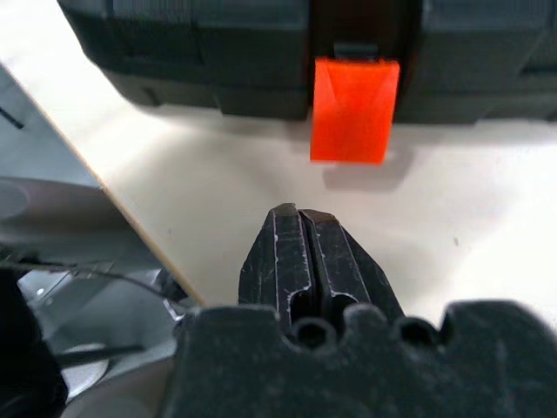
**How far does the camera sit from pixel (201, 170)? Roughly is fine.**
The depth is 16 centimetres.

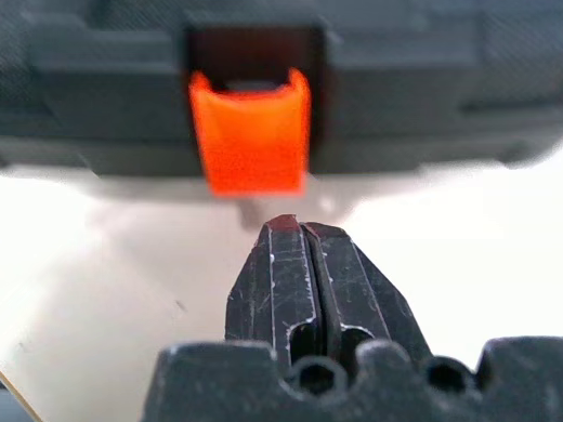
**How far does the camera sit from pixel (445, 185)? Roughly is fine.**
The depth is 15 centimetres.

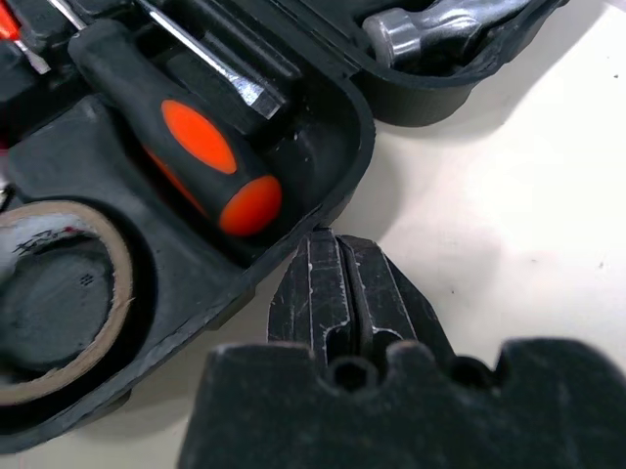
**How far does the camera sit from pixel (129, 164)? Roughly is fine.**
The depth is 12 centimetres.

